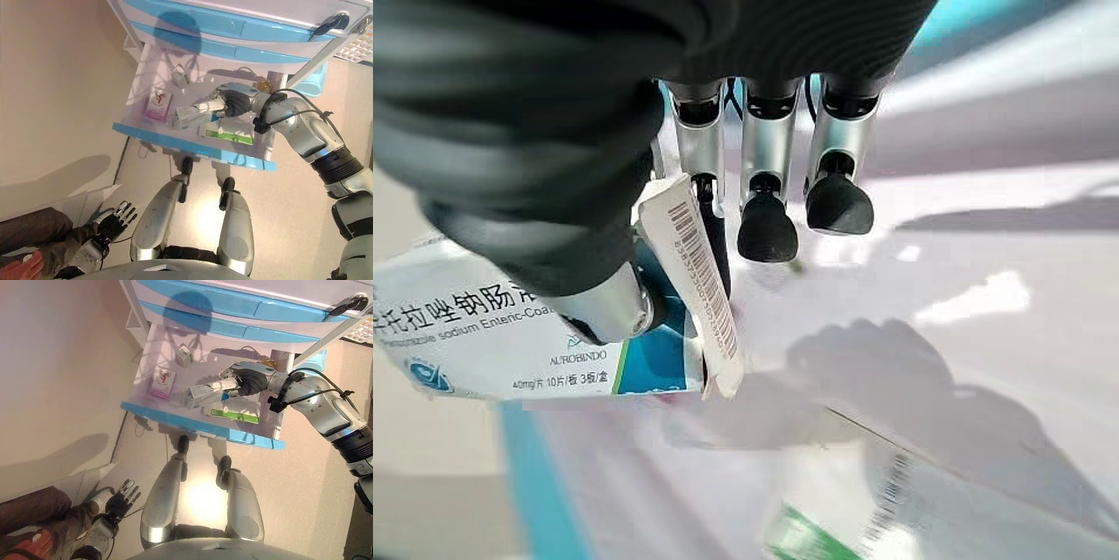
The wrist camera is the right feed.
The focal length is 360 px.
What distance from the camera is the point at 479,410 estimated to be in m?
0.576
